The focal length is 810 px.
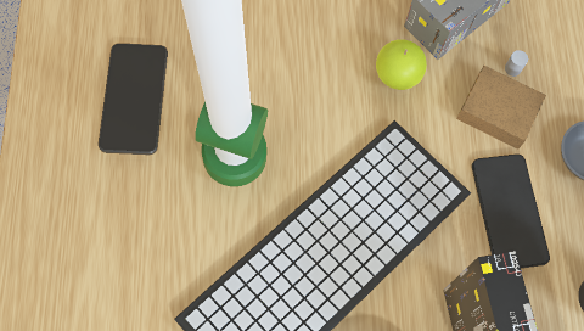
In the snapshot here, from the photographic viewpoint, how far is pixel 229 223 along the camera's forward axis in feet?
3.19

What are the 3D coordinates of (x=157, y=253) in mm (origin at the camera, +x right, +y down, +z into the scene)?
(-157, 103, 958)

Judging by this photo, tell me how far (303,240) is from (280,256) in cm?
3.3

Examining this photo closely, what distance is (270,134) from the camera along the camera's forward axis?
101.3 centimetres

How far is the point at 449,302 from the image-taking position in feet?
3.06

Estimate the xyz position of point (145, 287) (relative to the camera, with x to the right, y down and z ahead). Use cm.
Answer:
(-16.8, 14.0, 94.5)

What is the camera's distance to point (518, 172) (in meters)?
1.00

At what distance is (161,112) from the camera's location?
1.01 metres

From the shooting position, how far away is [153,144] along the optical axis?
3.265ft

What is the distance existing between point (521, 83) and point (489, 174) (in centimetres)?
12.4

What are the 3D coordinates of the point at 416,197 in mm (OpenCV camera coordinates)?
(149, 39, 974)

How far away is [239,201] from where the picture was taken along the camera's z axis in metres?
0.98

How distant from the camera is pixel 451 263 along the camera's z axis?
0.97m

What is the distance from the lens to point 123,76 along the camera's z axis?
102.4 cm
